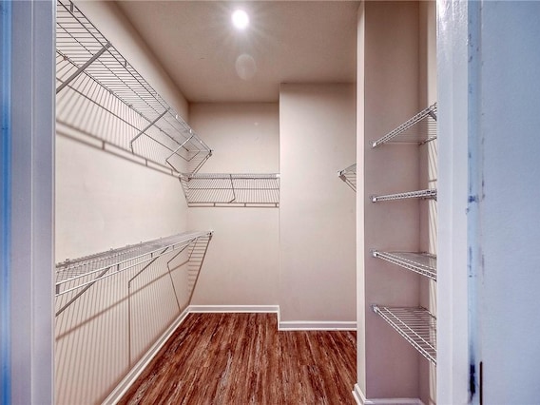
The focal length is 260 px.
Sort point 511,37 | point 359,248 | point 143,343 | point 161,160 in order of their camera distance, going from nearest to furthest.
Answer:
1. point 511,37
2. point 359,248
3. point 143,343
4. point 161,160

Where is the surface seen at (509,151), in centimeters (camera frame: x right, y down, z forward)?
(33, -7, 36)

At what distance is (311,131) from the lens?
2425mm

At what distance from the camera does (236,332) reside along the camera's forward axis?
2351 millimetres

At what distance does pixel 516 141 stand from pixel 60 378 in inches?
64.1

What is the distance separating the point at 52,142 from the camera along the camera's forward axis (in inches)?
18.5

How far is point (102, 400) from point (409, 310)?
5.54 feet

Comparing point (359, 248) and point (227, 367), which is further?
point (227, 367)

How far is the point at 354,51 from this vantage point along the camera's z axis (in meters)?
1.97

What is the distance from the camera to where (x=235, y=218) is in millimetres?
2844

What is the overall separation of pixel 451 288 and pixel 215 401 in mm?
1614

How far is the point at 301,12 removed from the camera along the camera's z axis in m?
1.57

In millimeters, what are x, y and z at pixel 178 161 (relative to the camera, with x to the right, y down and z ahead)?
(-892, -403, 2542)

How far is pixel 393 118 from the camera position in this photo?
1.44 meters

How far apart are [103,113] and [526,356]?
1751 mm

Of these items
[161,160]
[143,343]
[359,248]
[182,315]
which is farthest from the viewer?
[182,315]

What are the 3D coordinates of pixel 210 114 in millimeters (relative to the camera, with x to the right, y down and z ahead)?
(-655, -969, 2880)

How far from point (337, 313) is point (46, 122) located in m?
2.47

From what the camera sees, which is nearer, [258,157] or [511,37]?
[511,37]

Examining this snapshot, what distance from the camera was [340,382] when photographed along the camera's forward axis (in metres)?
1.67

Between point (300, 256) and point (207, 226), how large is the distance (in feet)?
3.54

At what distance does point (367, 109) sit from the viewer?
4.73 ft

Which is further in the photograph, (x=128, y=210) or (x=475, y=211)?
(x=128, y=210)
